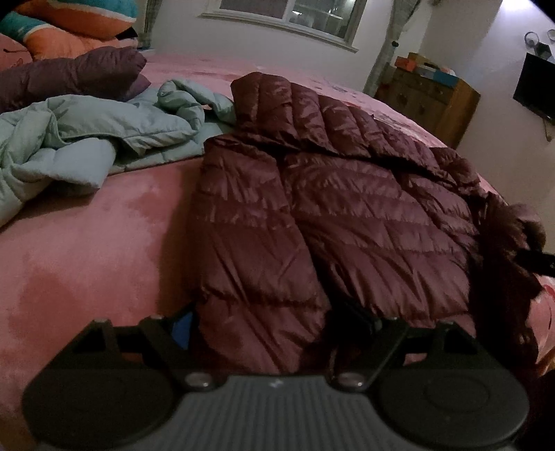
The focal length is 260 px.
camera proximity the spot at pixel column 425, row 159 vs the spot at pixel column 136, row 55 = spot at pixel column 136, row 55
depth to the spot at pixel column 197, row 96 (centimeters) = 28.9
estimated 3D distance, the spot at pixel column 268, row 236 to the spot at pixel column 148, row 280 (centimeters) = 8.7
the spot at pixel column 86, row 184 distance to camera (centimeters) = 16.1
